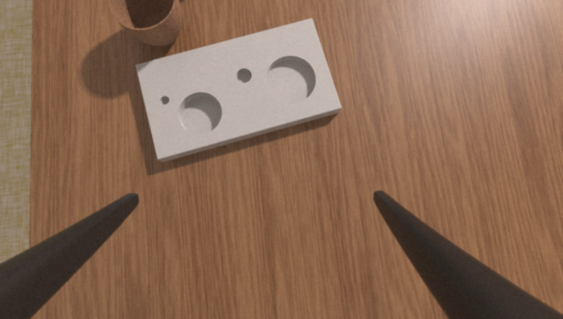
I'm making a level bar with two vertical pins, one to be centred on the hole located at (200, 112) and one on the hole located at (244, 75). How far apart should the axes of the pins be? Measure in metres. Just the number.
0.04
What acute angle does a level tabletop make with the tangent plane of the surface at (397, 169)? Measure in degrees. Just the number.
0
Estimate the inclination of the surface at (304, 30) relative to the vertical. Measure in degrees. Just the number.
90
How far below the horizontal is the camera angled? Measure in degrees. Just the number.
81
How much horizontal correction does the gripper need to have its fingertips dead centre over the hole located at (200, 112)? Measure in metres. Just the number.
0.09
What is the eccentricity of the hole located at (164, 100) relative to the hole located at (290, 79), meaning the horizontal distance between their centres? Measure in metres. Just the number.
0.10
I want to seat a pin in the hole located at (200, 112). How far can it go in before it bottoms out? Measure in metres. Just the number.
0.01
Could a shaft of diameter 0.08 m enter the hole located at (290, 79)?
nope
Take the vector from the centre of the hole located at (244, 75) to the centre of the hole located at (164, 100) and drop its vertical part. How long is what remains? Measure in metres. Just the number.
0.06
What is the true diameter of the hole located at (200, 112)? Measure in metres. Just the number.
0.03
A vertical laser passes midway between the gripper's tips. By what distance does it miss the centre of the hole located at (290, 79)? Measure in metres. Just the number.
0.10
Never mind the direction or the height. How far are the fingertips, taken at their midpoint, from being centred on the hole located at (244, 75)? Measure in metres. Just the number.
0.10
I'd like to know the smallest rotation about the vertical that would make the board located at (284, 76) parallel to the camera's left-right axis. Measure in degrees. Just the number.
16
